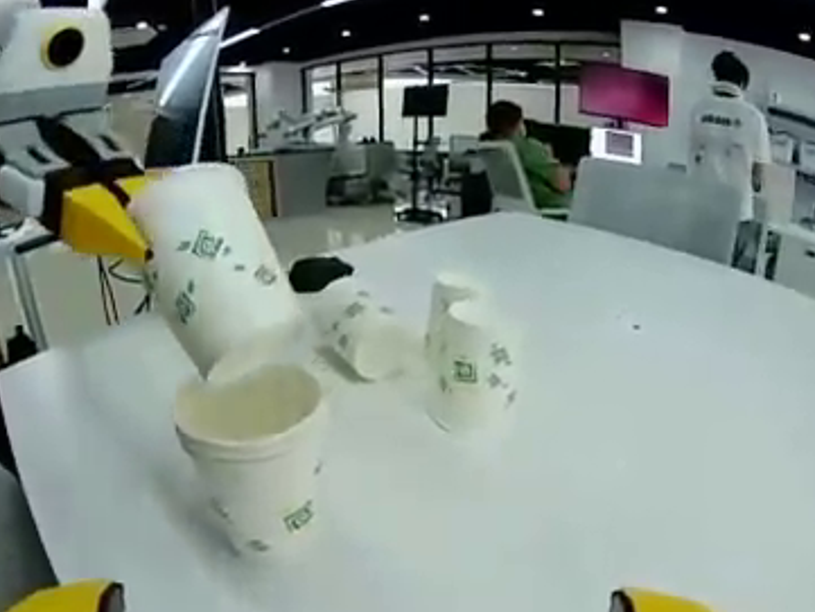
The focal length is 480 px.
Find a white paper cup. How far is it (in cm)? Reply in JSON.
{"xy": [263, 495], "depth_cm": 21.4}
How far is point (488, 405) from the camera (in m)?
0.336
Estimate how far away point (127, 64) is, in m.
4.543
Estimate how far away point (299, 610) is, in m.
0.215
